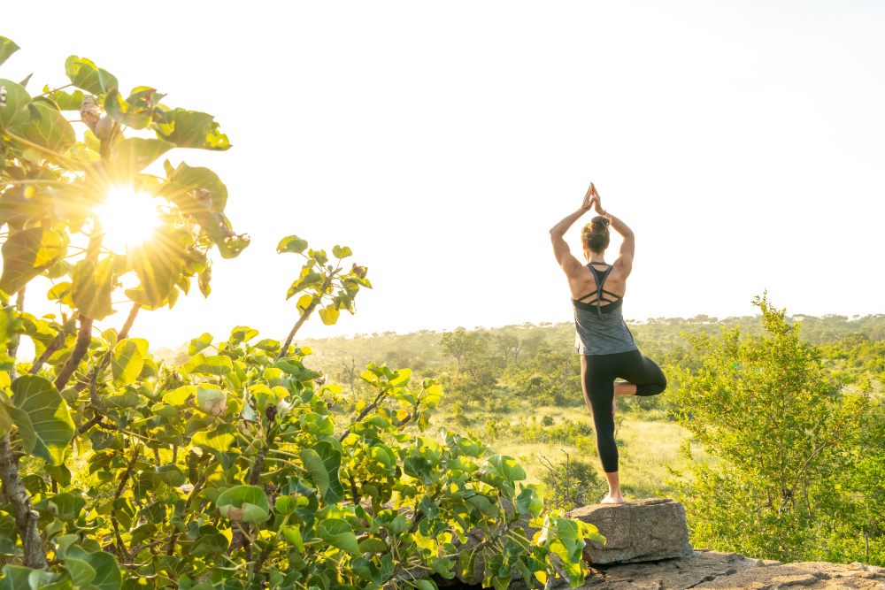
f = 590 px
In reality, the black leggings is 0.43 meters wide.
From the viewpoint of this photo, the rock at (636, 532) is 3.52 meters away.
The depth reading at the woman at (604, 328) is 3.46 meters.
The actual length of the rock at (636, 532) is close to 0.71 meters.
